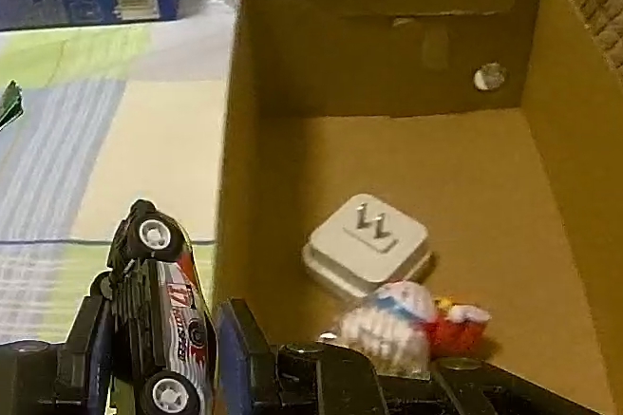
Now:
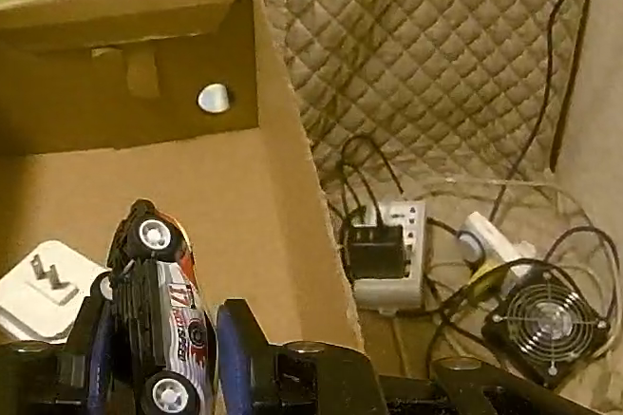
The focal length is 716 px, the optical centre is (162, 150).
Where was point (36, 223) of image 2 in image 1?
[327, 181]
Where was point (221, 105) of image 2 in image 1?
[493, 83]
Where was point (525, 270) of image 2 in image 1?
out of view
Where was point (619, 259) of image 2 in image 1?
out of view
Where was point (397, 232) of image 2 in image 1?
hidden
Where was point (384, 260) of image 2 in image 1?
hidden
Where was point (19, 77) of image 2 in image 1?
[319, 39]
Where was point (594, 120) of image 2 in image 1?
out of view
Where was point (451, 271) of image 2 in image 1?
out of view
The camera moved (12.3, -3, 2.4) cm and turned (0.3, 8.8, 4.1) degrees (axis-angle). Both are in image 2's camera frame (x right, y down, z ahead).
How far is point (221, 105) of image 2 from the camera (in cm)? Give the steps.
In image 1: (493, 83)
Lens distortion: too large to triangulate
Depth by eye ≈ 49.6 cm
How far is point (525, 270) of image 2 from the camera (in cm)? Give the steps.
In image 1: out of view, so can't triangulate
Depth by eye ≈ 72.3 cm
